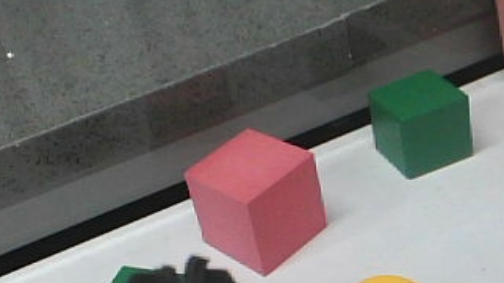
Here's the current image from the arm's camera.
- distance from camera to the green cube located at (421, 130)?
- ~50.3 centimetres
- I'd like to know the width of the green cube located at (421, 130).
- ~6.8 centimetres
